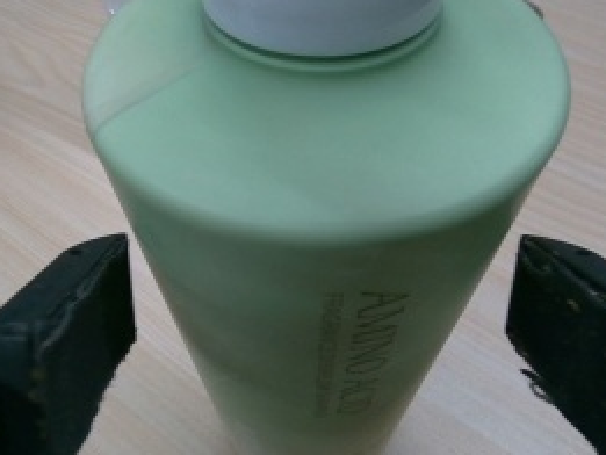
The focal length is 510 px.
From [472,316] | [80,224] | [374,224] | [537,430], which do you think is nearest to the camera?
[374,224]

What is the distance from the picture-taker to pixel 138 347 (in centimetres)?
24.1

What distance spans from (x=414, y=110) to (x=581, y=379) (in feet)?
0.159

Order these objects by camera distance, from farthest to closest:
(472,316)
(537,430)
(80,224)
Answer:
(80,224) > (472,316) > (537,430)

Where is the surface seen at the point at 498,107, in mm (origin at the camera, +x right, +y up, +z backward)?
(28, 17, -74)

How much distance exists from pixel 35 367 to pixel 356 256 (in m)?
0.043

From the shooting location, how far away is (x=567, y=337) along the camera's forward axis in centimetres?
8.1

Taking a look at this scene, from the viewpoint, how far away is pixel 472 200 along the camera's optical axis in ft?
0.219

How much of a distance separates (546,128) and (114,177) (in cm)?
6.3

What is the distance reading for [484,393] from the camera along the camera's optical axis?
0.756 ft

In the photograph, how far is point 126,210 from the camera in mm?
80

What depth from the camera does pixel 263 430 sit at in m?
0.123

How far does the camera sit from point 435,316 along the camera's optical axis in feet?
0.252

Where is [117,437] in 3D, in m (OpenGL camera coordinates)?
(-0.081, -0.092, -0.216)

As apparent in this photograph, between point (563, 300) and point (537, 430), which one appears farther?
point (537, 430)

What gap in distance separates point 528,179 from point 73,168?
0.301 m

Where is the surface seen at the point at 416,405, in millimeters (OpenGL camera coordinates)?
(51, -79, -227)

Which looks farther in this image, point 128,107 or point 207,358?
point 207,358

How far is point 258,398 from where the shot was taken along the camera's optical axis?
10.8 cm

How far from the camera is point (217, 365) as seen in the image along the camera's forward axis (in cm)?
10.0

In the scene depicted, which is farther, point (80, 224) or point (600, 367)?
point (80, 224)

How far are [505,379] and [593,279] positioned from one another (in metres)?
0.175

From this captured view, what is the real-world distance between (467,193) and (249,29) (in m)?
0.036
